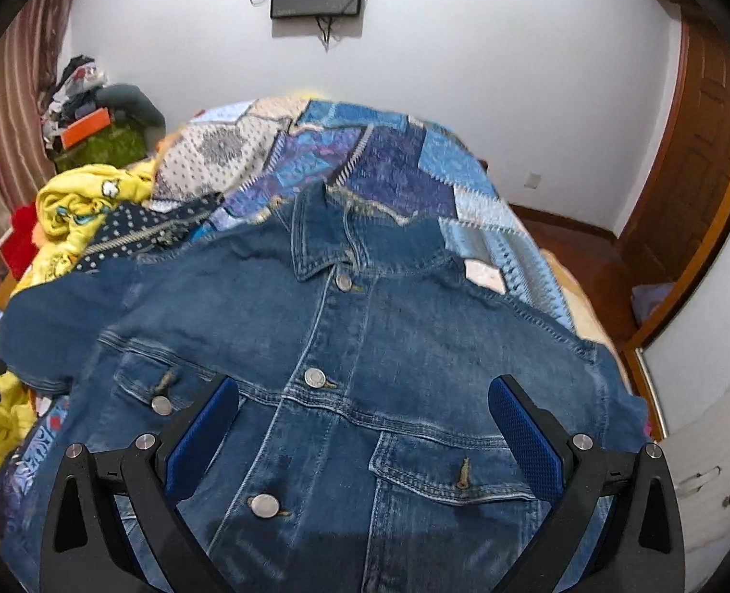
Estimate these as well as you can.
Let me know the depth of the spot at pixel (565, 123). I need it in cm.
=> 110.8
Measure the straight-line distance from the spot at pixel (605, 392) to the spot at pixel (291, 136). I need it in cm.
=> 65.8
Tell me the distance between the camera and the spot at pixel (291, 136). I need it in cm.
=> 53.9
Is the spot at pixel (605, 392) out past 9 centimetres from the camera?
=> Yes.
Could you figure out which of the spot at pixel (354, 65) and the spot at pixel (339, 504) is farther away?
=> spot at pixel (354, 65)
